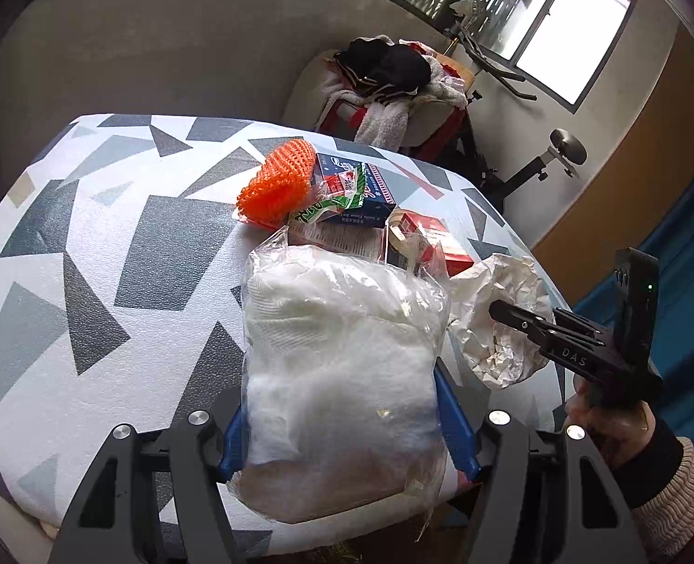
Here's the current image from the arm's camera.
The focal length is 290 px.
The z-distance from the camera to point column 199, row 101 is 83.2 cm.
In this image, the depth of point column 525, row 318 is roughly 20.1 cm.
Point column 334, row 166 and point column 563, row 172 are 138.7 cm apart.
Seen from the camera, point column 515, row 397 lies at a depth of 25.5 cm.
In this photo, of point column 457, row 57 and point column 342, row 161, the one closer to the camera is point column 342, row 161.
